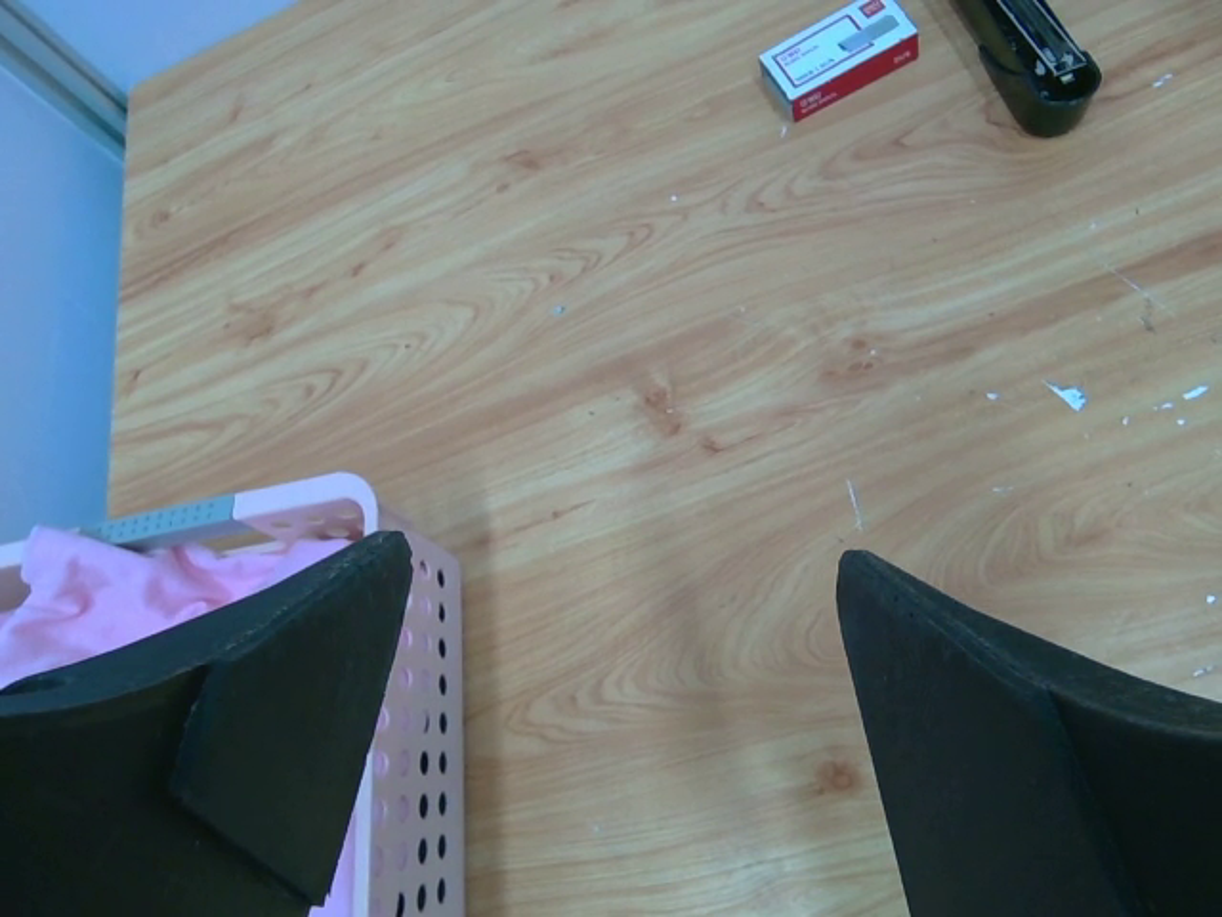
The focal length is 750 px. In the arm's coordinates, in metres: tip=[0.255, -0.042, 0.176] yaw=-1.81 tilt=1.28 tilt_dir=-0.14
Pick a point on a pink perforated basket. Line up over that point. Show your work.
Pink perforated basket: at (401, 864)
Spot straight below the gripper: (748, 667)
Offset right in the image ≈ -0.110 m
Offset up in the image ≈ -0.071 m
Image right, in the arm's axes = (cos(yaw), sin(yaw)) = (cos(-1.81), sin(-1.81)) = (-0.237, -0.972)
Image up, in the arm's axes = (-sin(yaw), cos(yaw)) = (0.972, -0.237)
Move = offset right × image right + offset up × image up = -0.110 × (-0.237, -0.972) + (-0.071) × (0.972, -0.237) = (-0.043, 0.124) m
New position = tip + move = (0.255, -0.042) + (-0.043, 0.124) = (0.212, 0.082) m
Distance to move = √((-0.043)² + 0.124²) = 0.131 m
Already lined up (within 0.02 m)? 0.131 ≥ 0.02, so no
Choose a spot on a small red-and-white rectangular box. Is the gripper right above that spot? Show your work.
Small red-and-white rectangular box: at (867, 39)
Spot straight below the gripper: (748, 667)
Offset right in the image ≈ 0.074 m
Offset up in the image ≈ 0.296 m
Image right, in the arm's axes = (cos(yaw), sin(yaw)) = (cos(-1.81), sin(-1.81)) = (-0.237, -0.972)
Image up, in the arm's axes = (-sin(yaw), cos(yaw)) = (0.972, -0.237)
Move = offset right × image right + offset up × image up = 0.074 × (-0.237, -0.972) + 0.296 × (0.972, -0.237) = (0.270, -0.142) m
New position = tip + move = (0.255, -0.042) + (0.270, -0.142) = (0.525, -0.184) m
Distance to move = √(0.270² + (-0.142)²) = 0.305 m
Lined up (within 0.02 m)? 0.305 ≥ 0.02, so no
